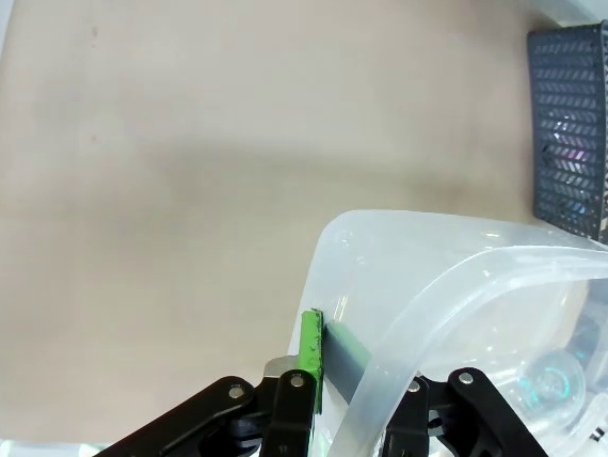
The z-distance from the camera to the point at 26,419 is thirty-two centimetres.
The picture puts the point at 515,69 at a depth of forty-three centimetres.
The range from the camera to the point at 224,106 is thirty-two centimetres.
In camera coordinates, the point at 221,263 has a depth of thirty-six centimetres.
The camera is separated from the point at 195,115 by thirty-two centimetres.
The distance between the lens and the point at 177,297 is thirty-five centimetres.
